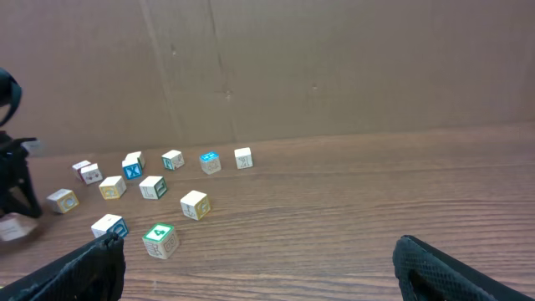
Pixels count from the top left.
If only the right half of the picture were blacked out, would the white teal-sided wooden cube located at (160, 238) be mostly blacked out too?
no
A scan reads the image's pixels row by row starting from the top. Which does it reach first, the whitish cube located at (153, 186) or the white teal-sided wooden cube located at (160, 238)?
the whitish cube
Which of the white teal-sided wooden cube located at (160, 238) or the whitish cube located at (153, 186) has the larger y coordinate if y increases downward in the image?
the white teal-sided wooden cube
